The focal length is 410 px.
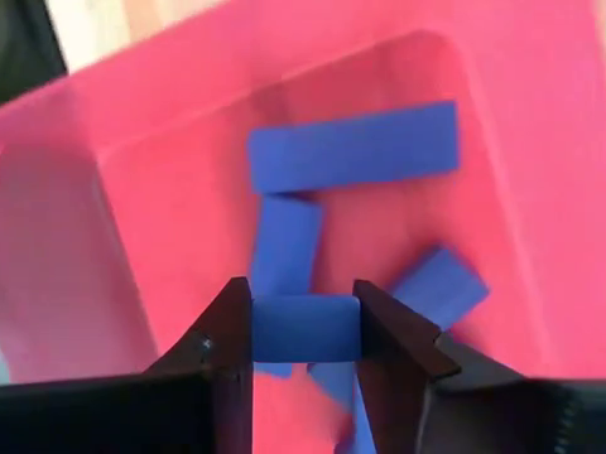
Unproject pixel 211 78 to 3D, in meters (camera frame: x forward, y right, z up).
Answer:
(0.156, -0.036, 0.057)

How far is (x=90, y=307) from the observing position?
0.562 feet

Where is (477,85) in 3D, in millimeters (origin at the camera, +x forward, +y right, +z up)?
(154, 64, 53)

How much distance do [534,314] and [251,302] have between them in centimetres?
12.9

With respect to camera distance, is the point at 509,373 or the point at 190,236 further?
the point at 190,236

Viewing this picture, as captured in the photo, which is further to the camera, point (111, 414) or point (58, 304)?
point (58, 304)

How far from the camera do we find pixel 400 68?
0.158 metres

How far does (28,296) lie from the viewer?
146 mm

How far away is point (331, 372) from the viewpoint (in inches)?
6.50

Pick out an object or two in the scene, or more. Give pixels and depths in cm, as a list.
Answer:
- pink-red tray [120, 189]: 18.8 cm

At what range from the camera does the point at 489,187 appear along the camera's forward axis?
6.31 inches

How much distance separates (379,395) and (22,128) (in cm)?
13.4

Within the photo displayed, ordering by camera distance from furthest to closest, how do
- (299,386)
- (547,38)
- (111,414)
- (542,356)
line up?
(299,386) → (542,356) → (547,38) → (111,414)

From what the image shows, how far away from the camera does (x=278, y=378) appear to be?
0.190m

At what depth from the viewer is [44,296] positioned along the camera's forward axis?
152mm

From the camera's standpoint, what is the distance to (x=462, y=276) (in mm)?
152

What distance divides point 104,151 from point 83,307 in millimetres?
71

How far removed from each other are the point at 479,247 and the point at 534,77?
0.065m
